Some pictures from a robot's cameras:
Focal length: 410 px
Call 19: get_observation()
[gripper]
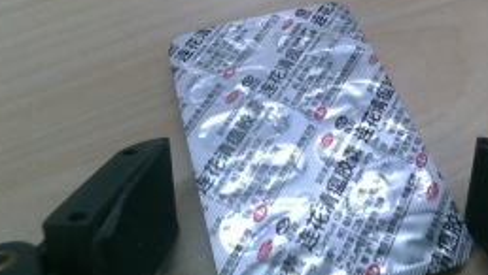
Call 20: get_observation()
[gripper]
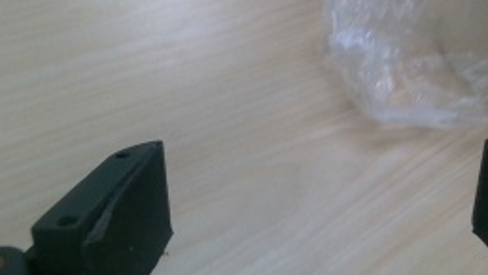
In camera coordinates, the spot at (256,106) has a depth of 23.5 cm.
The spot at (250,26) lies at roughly 27.8 cm from the camera.
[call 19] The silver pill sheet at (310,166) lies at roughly 10.1 cm from the camera.
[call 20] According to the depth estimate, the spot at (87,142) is 21.4 cm from the camera.
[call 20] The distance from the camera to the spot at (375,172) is 21.2 cm.
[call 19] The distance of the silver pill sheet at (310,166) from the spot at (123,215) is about 4.8 cm.
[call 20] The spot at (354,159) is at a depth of 21.7 cm.
